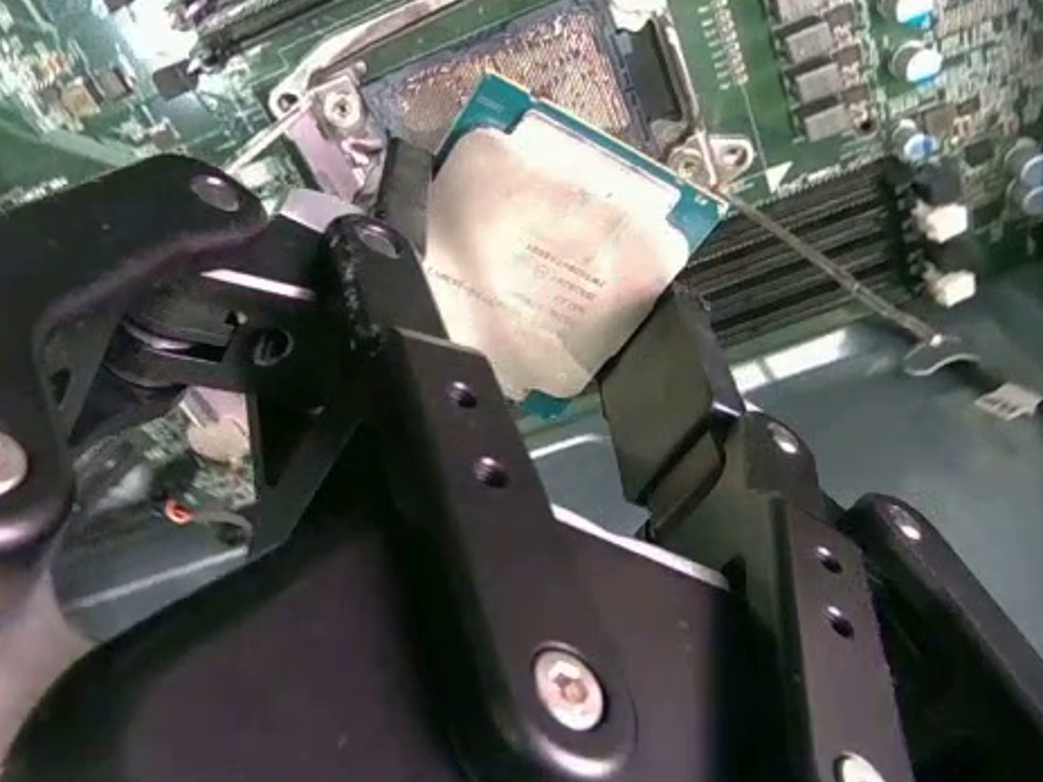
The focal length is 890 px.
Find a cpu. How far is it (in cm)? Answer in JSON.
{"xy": [560, 268], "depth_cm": 14.4}
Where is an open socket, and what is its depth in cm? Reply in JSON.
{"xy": [563, 52], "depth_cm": 20.4}
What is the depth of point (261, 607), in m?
0.06
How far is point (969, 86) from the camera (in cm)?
21.5
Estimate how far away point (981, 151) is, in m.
0.22
